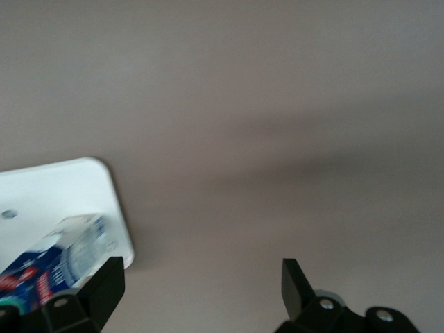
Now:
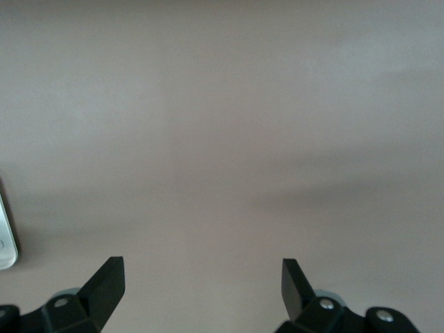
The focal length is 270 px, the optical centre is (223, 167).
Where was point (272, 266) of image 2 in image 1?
[421, 260]
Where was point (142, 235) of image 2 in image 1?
[275, 230]
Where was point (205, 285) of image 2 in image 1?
[341, 283]
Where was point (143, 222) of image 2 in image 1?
[277, 215]
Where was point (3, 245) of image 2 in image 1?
[117, 244]
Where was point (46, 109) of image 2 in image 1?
[167, 81]
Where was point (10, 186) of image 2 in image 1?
[122, 178]
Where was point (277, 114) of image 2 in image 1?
out of view
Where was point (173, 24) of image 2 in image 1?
out of view
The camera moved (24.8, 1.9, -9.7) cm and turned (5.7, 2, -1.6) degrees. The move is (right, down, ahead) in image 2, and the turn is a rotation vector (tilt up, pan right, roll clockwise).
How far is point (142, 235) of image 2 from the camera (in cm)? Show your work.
Same point in image 1: (275, 230)
Lens distortion: small
Corrected for the turn = (275, 230) rotated by (-5.7, -2, 1.6) degrees = (264, 260)
Parallax in x = 264 - 142 = 122 px
Pixels from centre = 264 - 223 = 41 px
Depth = (focal length * move right - pixels from centre * move ahead) / parallax = (270 * 24.8 - 41 * (-9.7)) / 122 = (6696 - (-397.7)) / 122 = 7093.7 / 122 = 58.1 cm
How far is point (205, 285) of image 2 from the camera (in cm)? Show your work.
Same point in image 1: (341, 283)
Lens distortion: small
Corrected for the turn = (341, 283) rotated by (-5.7, -2, 1.6) degrees = (332, 318)
Parallax in x = 332 - 205 = 127 px
Pixels from centre = 332 - 223 = 109 px
Depth = (focal length * move right - pixels from centre * move ahead) / parallax = (270 * 24.8 - 109 * (-9.7)) / 127 = (6696 - (-1057.3)) / 127 = 7753.3 / 127 = 61.0 cm
